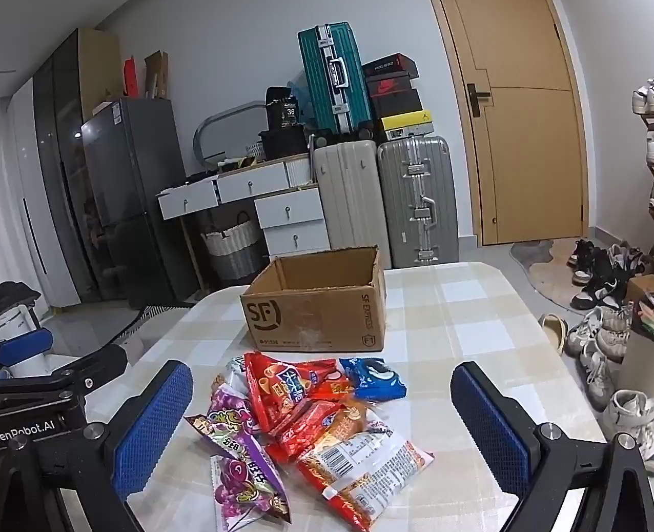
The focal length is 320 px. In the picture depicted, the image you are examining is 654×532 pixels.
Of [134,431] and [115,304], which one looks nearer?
[134,431]

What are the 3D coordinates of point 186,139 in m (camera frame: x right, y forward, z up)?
(-1.139, 2.252, 1.041)

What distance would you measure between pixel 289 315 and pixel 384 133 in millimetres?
1451

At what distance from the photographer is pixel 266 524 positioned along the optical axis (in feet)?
0.71

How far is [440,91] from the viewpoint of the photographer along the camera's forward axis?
184.4 cm

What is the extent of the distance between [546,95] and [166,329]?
9.810 feet

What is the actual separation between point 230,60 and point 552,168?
262.7cm

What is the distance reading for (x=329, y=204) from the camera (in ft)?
5.54

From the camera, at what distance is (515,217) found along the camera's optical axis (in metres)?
2.10

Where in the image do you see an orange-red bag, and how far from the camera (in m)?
(358,465), 0.219 m

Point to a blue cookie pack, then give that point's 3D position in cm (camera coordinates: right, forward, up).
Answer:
(374, 378), at (5.5, 34.7, -13.0)

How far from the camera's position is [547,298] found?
130.0 centimetres

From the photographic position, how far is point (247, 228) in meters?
1.95

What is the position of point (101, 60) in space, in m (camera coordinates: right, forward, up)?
(-1.974, 1.795, 1.846)

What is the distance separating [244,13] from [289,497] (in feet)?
8.99

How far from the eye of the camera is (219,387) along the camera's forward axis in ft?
1.09

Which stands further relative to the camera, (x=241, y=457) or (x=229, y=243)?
(x=229, y=243)

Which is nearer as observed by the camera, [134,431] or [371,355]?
[134,431]

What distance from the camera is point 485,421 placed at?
0.08 metres
